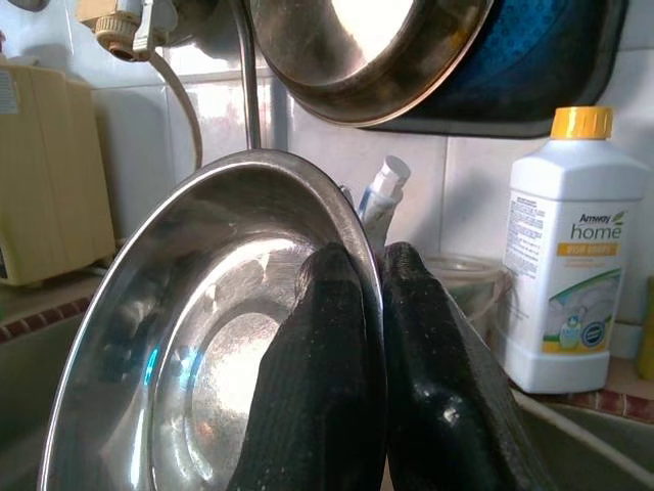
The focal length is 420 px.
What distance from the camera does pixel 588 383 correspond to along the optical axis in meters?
0.328

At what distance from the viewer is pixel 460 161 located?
412 mm

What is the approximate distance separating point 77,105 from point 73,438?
1.779ft

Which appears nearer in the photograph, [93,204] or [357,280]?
[357,280]

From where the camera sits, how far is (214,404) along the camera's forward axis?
16.1 centimetres

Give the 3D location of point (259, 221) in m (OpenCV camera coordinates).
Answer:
(-0.028, -0.007, 0.165)

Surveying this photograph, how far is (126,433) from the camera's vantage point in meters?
0.172

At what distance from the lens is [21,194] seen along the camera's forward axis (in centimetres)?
50.9

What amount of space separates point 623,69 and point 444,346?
0.394 metres

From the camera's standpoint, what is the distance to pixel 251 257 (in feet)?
0.569

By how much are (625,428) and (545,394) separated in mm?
59

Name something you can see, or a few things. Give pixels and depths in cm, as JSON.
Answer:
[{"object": "bowl", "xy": [194, 347], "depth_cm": 17.7}]

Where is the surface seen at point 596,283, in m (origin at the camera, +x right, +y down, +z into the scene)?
(0.203, 0.035, 0.306)

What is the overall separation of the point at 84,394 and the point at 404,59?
32.0 cm

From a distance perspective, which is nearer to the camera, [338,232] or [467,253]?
[338,232]

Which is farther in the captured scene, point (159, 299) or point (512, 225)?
point (512, 225)

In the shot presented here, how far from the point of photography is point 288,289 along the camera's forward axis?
0.509ft

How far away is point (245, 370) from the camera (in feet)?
0.509
